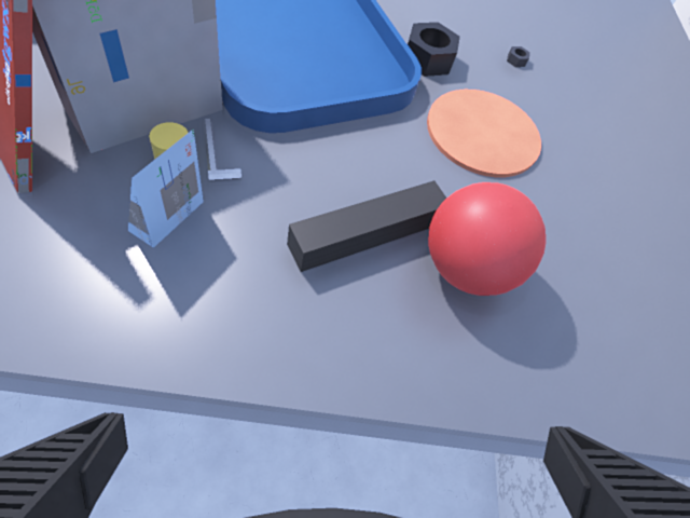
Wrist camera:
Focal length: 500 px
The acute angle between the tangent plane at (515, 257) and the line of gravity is 40 deg.
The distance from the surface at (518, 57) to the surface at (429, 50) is 86 millimeters.
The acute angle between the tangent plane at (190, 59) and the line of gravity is 0 deg.
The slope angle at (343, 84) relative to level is 0 deg.
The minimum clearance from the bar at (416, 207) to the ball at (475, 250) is 4 millimeters.
